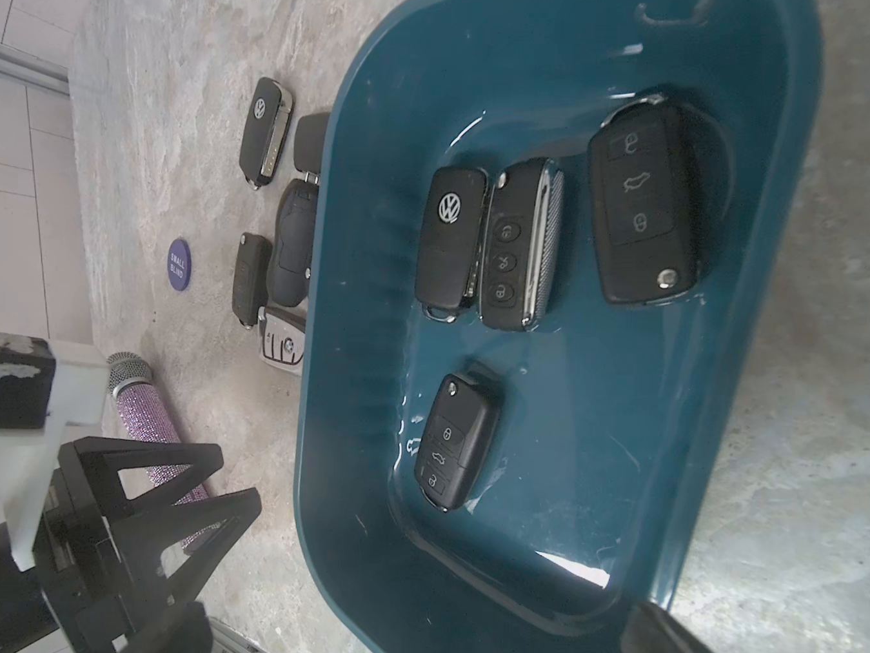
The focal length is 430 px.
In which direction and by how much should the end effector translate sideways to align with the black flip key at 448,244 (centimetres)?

Estimate: 1.6 cm to the right.

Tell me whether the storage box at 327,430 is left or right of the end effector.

For the storage box at 327,430, it's left.

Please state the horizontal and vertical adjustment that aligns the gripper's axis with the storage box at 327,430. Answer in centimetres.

It's 4.4 cm to the left and 3.4 cm down.

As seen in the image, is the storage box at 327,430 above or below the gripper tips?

In the image, the storage box at 327,430 is above the gripper tips.

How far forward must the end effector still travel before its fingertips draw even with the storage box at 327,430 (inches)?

4.7 in in the pointing direction.

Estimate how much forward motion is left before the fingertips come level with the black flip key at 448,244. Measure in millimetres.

The black flip key at 448,244 is 151 mm ahead.

